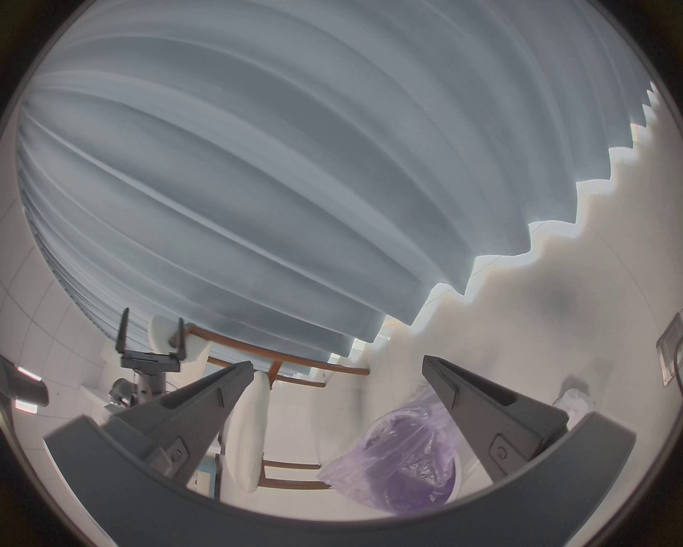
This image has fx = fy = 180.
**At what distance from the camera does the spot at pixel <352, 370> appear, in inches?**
25.6 in

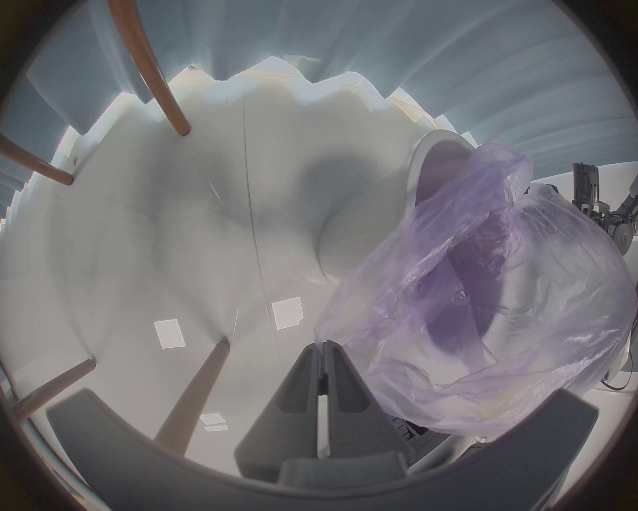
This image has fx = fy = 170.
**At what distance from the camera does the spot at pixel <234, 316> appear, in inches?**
10.0 in

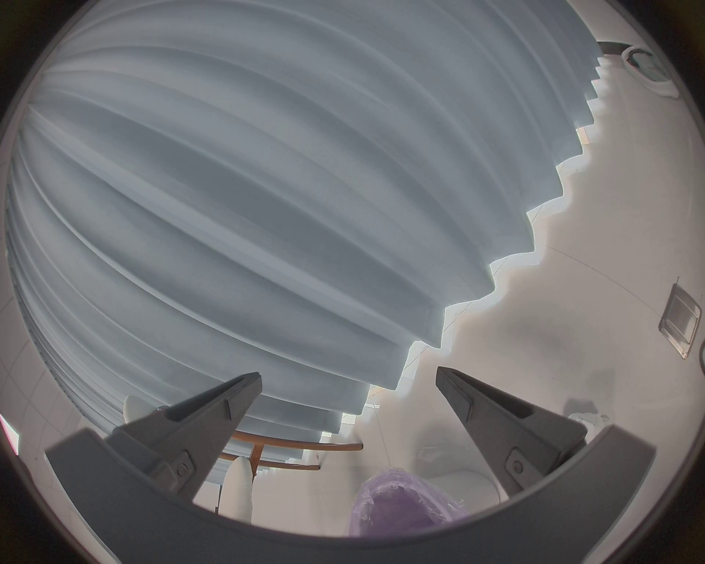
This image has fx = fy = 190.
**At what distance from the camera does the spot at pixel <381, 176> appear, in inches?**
10.7 in

